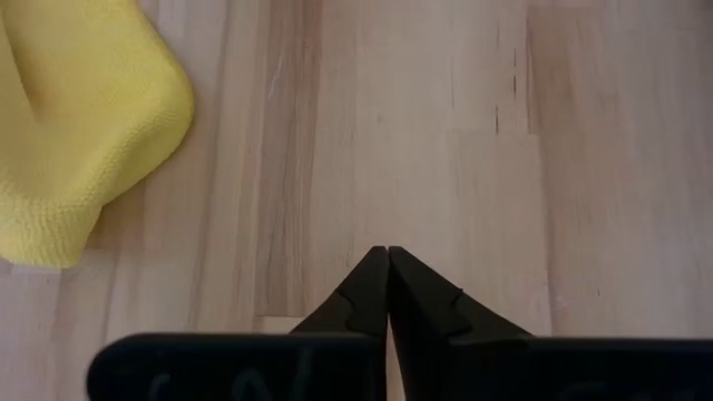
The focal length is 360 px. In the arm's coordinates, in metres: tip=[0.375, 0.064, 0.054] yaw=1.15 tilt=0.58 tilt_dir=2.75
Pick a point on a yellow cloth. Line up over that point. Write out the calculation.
Yellow cloth: pixel (97, 100)
Spot straight below the gripper: (384, 275)
Offset right in the picture ≈ -0.127 m
Offset up in the picture ≈ 0.075 m
Picture right, in the arm's axes = (cos(yaw), sin(yaw)) = (cos(1.15), sin(1.15)) = (0.408, 0.913)
Picture up, in the arm's axes = (-sin(yaw), cos(yaw)) = (-0.913, 0.408)
Move = offset right × picture right + offset up × picture up = -0.127 × (0.408, 0.913) + 0.075 × (-0.913, 0.408) = (-0.120, -0.085) m
New position = tip + move = (0.375, 0.064) + (-0.120, -0.085) = (0.255, -0.021) m
Distance to move = √((-0.120)² + (-0.085)²) = 0.147 m
Lined up before the move (within 0.02 m)? 0.147 ≥ 0.02, so no
